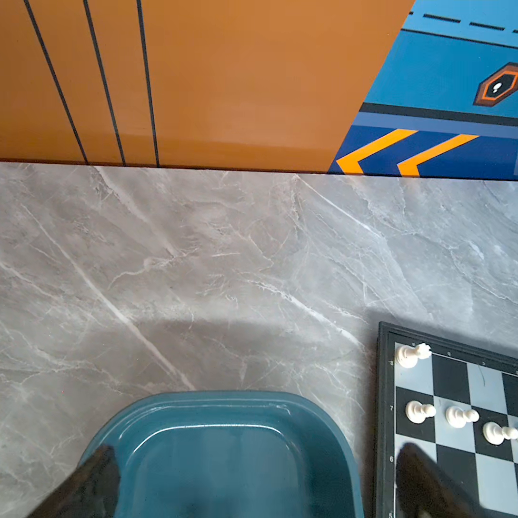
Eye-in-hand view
[request] To put the white pawn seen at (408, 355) where the teal tray seen at (237, 463) is, should it go right or left in the photo?
[reply] Left.
[request] which way does the teal tray seen at (237, 463) move in the image to get to the white pawn, up or down?
[reply] Up.
